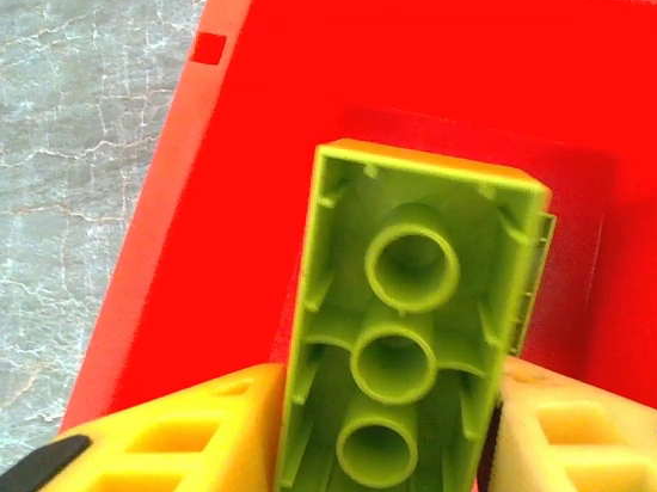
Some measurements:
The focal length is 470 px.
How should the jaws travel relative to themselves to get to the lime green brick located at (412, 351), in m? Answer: right 0.005, then up 0.018, then back 0.011
